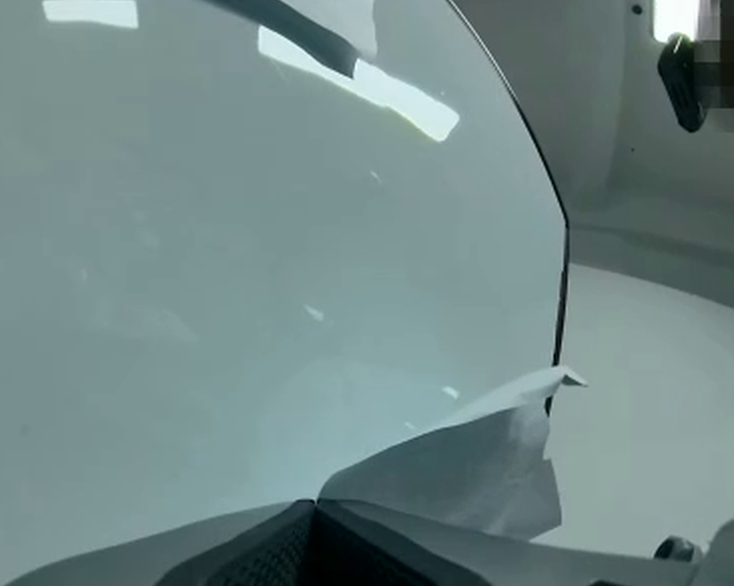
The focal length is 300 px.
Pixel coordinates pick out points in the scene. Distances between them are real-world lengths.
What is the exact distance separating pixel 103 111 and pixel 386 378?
18.0cm

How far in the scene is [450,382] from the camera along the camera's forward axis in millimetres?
209

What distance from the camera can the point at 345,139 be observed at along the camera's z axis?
6.67 inches

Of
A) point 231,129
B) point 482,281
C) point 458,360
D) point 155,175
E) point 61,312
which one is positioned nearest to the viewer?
point 61,312

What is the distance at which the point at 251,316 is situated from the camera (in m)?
0.115

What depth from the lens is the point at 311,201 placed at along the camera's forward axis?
145 mm

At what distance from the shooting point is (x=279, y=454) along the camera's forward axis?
11.3 cm

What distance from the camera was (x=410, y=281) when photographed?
7.47 inches

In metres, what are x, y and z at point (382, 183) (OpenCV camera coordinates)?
(0.010, -0.066, 0.185)

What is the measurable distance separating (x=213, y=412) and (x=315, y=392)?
1.89 inches

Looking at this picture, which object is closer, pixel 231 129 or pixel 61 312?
pixel 61 312

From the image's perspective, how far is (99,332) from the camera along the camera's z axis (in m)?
0.075

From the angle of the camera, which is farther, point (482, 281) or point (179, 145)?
point (482, 281)

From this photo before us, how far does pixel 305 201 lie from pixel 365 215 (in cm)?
3.9

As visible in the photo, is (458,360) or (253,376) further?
(458,360)

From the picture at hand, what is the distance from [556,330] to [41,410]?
547 millimetres

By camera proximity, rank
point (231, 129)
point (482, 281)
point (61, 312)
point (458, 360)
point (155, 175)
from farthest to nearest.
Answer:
point (482, 281) → point (458, 360) → point (231, 129) → point (155, 175) → point (61, 312)

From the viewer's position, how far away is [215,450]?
0.094 m

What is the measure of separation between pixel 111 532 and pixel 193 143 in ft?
0.505

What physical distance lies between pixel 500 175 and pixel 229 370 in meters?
0.349

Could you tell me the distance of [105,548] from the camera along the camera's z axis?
5.6 centimetres

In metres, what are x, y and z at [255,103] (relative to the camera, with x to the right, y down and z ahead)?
(-0.049, -0.093, 0.132)

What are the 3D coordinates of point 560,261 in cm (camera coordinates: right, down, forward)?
(33.4, -6.2, 50.3)
